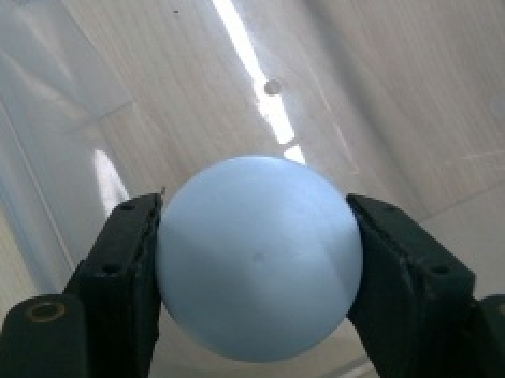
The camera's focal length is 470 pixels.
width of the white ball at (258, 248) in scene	3.8 centimetres
